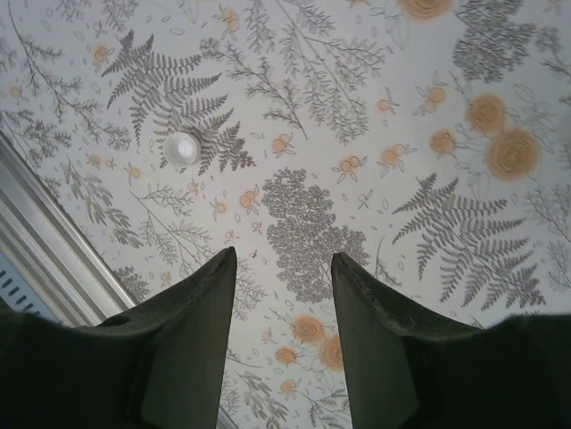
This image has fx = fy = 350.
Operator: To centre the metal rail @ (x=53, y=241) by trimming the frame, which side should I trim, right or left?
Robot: right
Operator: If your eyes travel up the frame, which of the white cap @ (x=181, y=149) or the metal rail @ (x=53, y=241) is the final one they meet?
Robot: the white cap
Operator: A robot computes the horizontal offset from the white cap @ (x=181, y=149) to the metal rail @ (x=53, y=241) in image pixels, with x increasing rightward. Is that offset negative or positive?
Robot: negative
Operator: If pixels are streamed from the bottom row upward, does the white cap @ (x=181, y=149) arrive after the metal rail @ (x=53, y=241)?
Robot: yes
